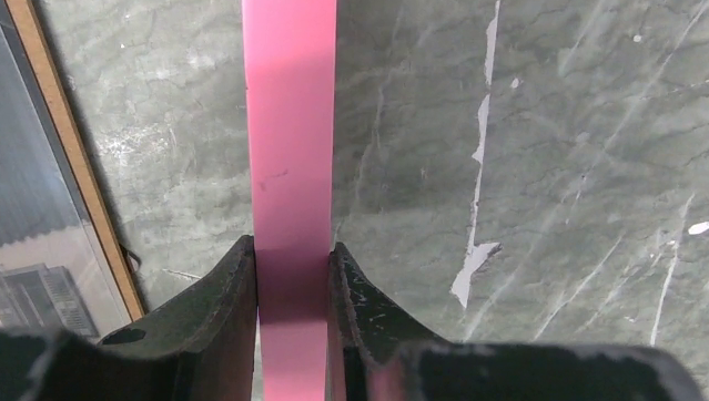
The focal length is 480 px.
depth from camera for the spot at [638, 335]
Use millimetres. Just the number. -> 212
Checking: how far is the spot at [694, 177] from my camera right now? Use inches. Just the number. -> 6.8
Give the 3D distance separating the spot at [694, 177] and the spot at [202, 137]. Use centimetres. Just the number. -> 16.7
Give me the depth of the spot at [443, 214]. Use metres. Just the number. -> 0.171
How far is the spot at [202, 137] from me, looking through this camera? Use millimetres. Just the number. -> 148
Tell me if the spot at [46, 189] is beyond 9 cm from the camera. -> yes
